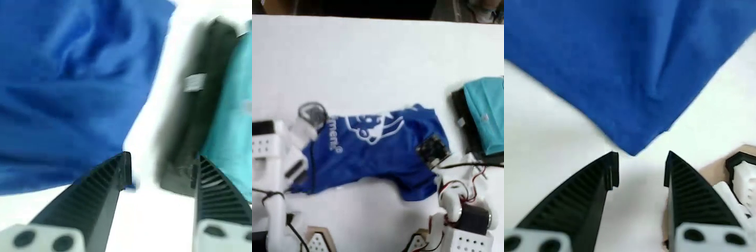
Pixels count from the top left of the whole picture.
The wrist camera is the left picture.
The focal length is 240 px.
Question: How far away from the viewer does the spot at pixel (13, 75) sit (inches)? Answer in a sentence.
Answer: From the lens, the spot at pixel (13, 75) is about 6.6 inches away.

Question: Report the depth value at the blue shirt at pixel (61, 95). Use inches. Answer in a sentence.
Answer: Along the camera's viewing axis, the blue shirt at pixel (61, 95) is 7.0 inches out.

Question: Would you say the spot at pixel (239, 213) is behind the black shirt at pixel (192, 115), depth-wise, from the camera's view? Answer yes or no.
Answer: no

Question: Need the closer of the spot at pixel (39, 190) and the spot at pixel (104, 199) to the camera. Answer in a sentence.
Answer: Depth-wise, of the spot at pixel (39, 190) and the spot at pixel (104, 199), the nearer is the spot at pixel (104, 199).

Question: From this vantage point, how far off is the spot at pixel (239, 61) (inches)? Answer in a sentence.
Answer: The z-distance from the camera to the spot at pixel (239, 61) is 7.7 inches.

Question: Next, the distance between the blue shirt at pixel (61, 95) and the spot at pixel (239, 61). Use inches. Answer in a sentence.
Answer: Between the blue shirt at pixel (61, 95) and the spot at pixel (239, 61), the distance is 5.8 inches.

